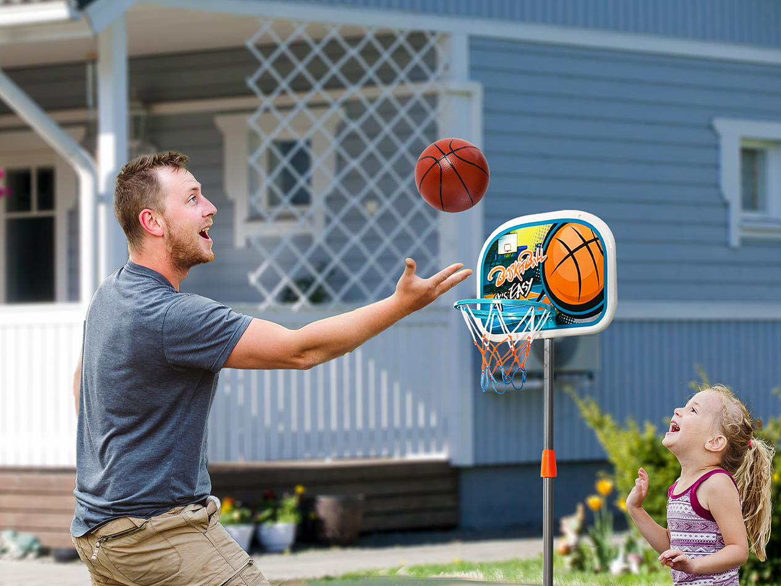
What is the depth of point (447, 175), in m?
9.040
